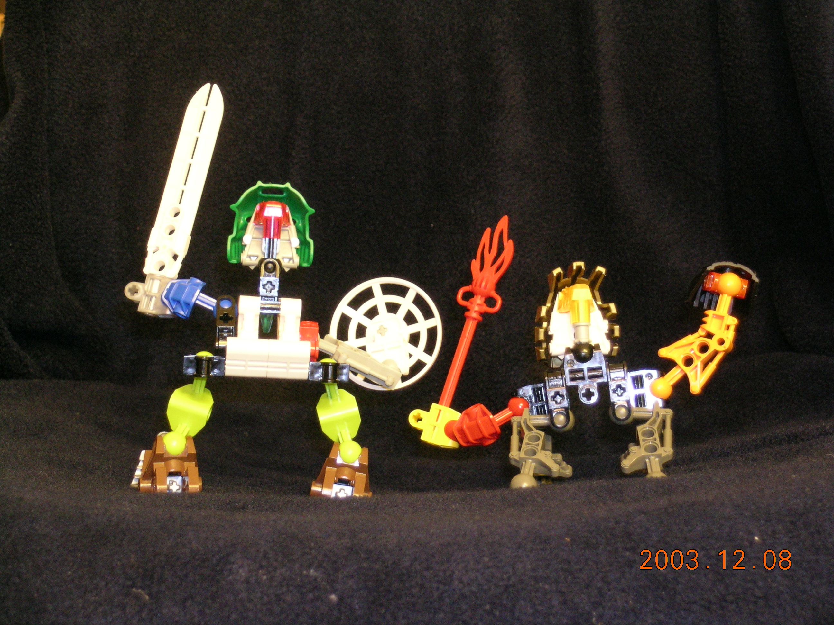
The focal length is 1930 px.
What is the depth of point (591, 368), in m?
0.76
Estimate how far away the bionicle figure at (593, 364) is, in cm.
78.5
